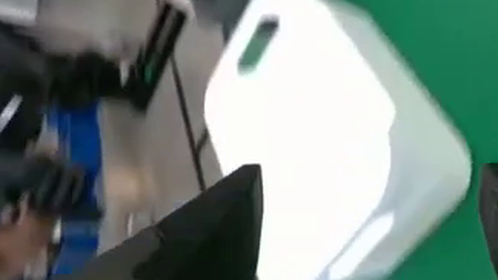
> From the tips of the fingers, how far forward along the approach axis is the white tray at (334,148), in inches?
~10.0 in
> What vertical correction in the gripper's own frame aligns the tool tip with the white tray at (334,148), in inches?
4.6 in down
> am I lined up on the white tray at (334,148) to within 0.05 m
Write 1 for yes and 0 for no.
0
